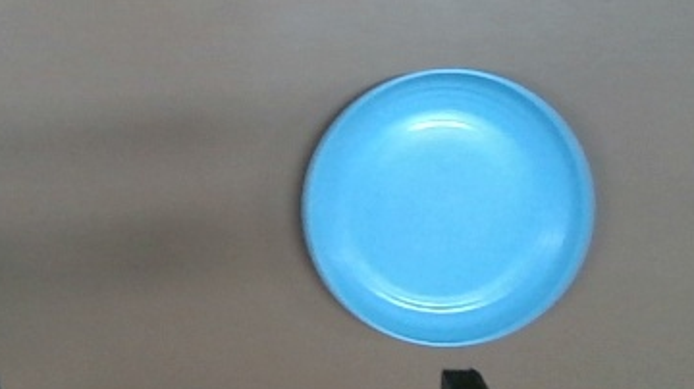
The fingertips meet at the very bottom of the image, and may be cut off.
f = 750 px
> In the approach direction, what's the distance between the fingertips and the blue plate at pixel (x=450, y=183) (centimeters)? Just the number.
36.6
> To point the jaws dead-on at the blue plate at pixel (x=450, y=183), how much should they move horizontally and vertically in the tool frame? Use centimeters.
right: 14.1, down: 3.5
